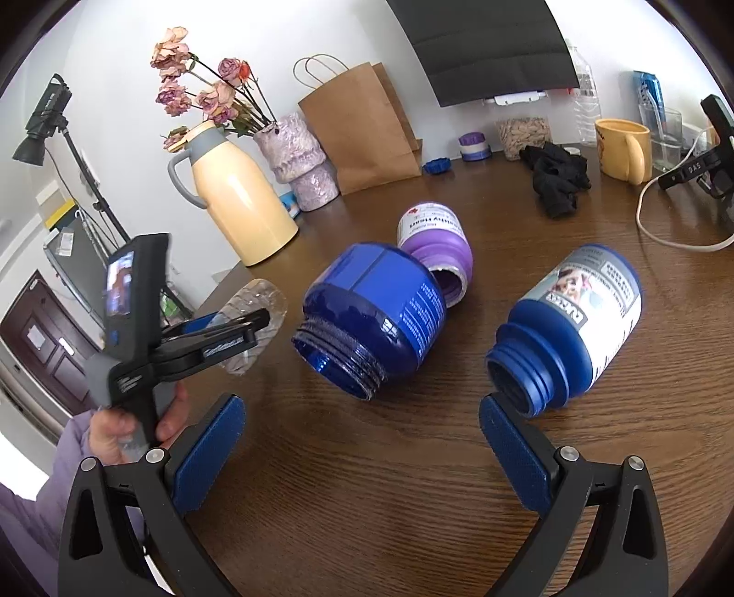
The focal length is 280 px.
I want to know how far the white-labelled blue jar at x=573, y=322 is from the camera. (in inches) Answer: 3.9in
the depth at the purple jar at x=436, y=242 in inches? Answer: 7.8in
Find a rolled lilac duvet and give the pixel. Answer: not in this picture
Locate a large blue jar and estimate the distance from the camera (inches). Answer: x=371, y=318, 5.9in
